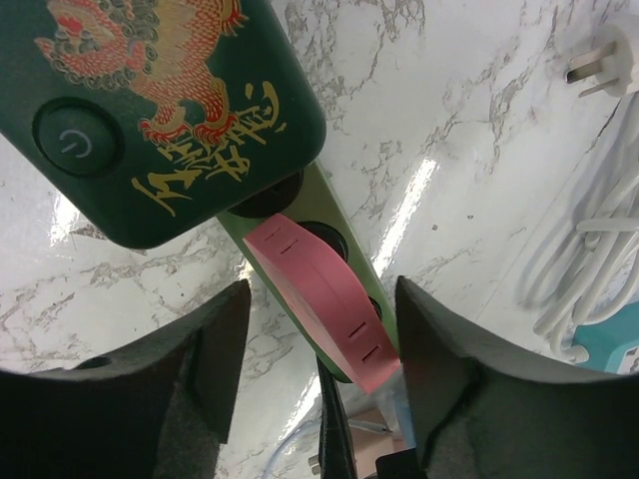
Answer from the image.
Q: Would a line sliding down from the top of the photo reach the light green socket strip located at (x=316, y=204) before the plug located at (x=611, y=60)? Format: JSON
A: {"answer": "no"}
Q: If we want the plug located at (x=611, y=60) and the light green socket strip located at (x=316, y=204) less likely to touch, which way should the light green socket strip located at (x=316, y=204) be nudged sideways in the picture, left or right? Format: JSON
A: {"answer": "left"}
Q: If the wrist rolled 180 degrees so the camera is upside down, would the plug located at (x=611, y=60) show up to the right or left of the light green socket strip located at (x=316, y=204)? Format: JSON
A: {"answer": "left"}
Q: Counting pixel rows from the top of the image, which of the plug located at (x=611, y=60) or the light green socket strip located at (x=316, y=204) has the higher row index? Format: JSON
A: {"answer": "the light green socket strip"}
